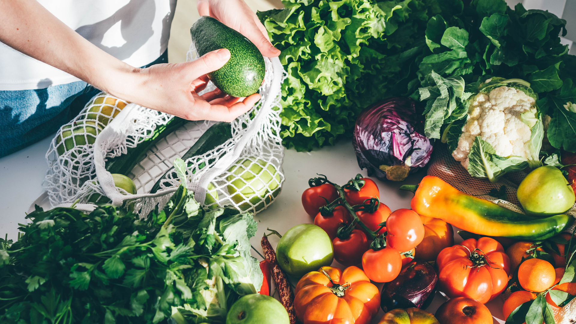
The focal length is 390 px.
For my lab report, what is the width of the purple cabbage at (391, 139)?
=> roughly 4.9 in
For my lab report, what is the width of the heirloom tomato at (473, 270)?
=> roughly 3.4 in
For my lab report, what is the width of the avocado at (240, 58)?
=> roughly 2.8 in
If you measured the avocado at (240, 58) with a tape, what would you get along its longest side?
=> roughly 4.8 in
